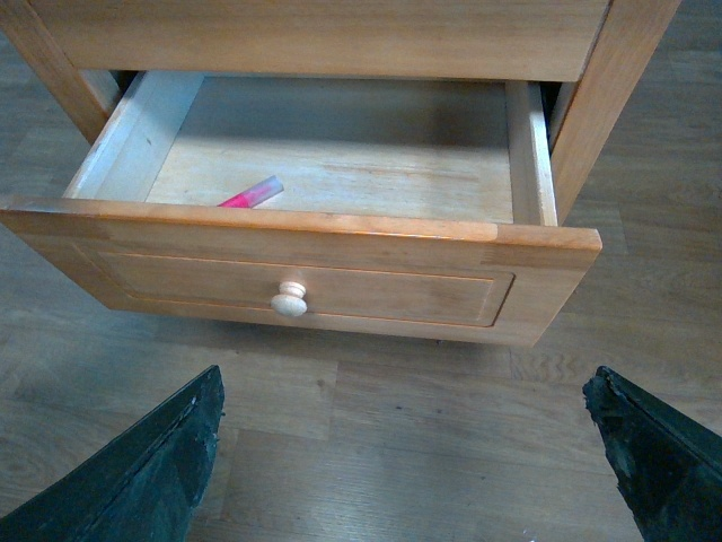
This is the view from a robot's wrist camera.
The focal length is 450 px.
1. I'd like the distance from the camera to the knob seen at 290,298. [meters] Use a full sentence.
Looking through the camera, the knob seen at 290,298 is about 0.296 meters away.
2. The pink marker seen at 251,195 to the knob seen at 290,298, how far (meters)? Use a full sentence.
The actual distance between the pink marker seen at 251,195 and the knob seen at 290,298 is close to 0.133 meters.
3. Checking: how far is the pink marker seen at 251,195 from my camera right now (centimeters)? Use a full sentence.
The pink marker seen at 251,195 is at a depth of 38.7 centimeters.
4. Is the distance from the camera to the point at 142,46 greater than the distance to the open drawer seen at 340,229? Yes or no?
yes
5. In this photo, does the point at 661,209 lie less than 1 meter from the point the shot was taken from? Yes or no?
yes
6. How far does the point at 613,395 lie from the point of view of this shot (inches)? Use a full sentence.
The point at 613,395 sits 3.6 inches from the camera.
